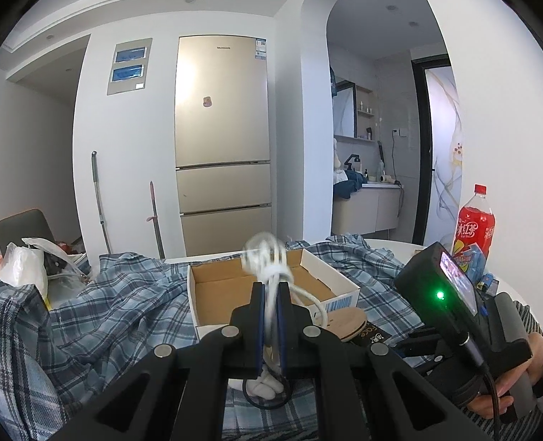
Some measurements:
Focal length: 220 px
So how far away from us is the surface at (412, 174) in this picture, in meters? Just the number. Answer: 1.770
the depth at the surface at (367, 295), in meters? Just the number. Answer: 0.344
Camera-to-surface at (414, 317) range, in meters? Just the number. Answer: 0.266
How much farther into the scene does the surface at (143, 142) lie than the surface at (264, 412), in meters? Just the number. Answer: 1.198
does the camera sit more than 0.7m from the surface at (229, 94)
Write 1 for yes and 0 for no. Answer: 1
